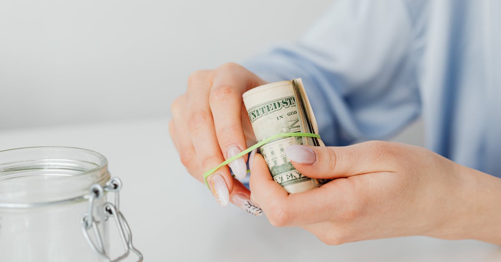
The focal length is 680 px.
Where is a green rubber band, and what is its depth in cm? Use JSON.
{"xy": [254, 147], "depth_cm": 40.5}
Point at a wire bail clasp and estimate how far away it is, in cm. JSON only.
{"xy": [108, 214], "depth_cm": 35.9}
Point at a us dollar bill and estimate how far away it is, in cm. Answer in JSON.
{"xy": [282, 119], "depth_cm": 40.4}
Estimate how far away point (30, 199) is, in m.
0.33
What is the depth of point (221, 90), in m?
0.45
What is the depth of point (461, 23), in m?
0.60
